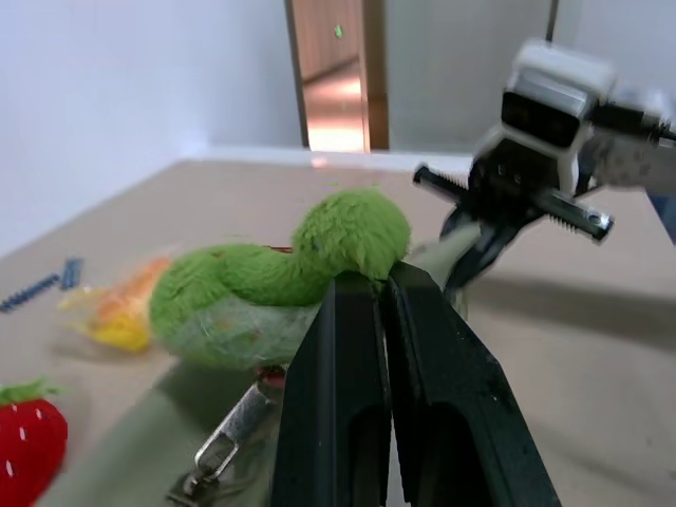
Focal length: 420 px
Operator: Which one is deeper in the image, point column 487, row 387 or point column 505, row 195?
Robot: point column 505, row 195
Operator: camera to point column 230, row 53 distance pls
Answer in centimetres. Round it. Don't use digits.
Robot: eighty-seven centimetres
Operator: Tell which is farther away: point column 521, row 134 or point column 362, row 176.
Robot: point column 362, row 176
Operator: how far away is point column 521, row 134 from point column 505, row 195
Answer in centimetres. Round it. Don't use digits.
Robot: four centimetres
